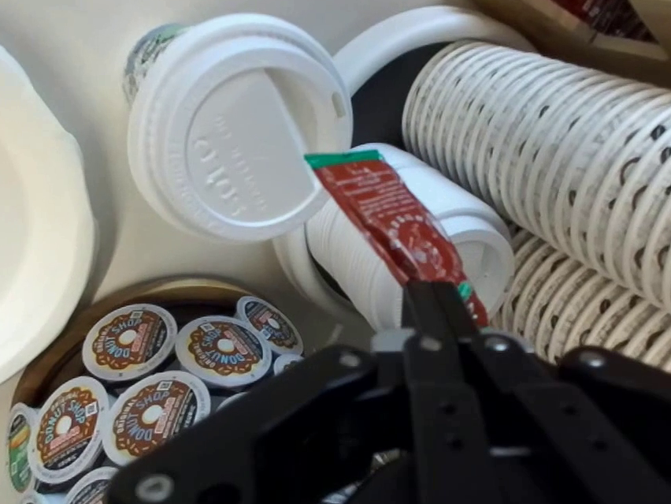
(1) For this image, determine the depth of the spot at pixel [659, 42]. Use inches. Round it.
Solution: Depth: 11 inches.
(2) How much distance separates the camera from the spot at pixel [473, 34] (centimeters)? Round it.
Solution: 35 centimeters from the camera.
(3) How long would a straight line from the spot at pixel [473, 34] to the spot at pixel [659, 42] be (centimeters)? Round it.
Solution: ~10 centimeters
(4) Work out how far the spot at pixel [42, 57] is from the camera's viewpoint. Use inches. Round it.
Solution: I'd estimate 11 inches.
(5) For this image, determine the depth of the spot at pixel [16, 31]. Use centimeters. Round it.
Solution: About 27 centimeters.
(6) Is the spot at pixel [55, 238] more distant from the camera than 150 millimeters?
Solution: yes
